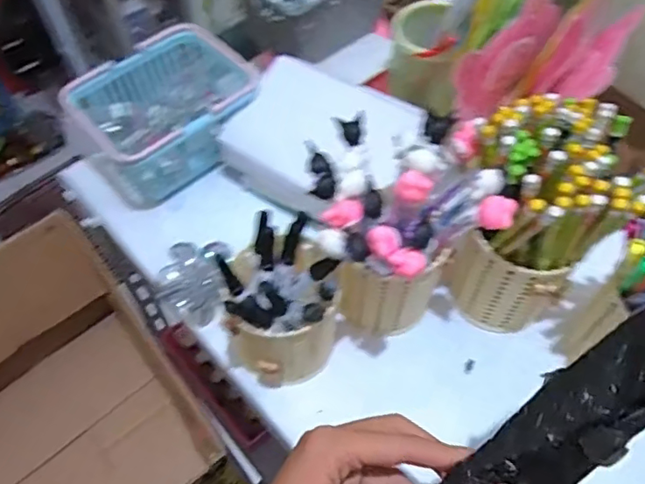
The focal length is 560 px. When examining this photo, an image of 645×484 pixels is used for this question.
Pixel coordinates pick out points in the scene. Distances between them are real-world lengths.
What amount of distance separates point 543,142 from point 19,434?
34.44 inches

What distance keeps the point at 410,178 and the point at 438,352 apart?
181mm

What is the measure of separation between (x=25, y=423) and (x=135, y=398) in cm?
21.1

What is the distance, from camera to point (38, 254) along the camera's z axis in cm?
71.9

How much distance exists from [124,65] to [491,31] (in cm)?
34.7

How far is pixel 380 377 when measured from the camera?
466mm

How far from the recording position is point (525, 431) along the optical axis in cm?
28.2

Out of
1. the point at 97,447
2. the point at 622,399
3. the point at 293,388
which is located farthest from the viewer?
the point at 97,447

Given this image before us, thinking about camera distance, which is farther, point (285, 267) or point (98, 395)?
point (98, 395)

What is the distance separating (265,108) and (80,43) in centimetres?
144.4

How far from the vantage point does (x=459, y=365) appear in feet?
1.536

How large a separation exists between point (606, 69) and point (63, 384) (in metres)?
0.862

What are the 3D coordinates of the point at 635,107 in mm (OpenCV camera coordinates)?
(941, -402, 1798)

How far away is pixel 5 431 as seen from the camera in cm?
83.6

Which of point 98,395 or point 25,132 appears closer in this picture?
point 98,395

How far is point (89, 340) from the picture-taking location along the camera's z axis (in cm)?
90.2

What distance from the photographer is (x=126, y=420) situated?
791mm

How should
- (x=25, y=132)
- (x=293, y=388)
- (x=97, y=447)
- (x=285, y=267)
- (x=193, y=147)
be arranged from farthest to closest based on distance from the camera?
1. (x=25, y=132)
2. (x=97, y=447)
3. (x=193, y=147)
4. (x=293, y=388)
5. (x=285, y=267)

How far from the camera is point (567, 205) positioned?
1.115 ft

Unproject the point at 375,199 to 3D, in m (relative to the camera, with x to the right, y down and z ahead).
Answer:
(0.033, -0.026, 0.363)

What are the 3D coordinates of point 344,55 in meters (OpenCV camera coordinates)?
(0.022, -0.202, 0.632)

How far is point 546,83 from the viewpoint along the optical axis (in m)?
0.430

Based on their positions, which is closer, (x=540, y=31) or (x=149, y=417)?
(x=540, y=31)
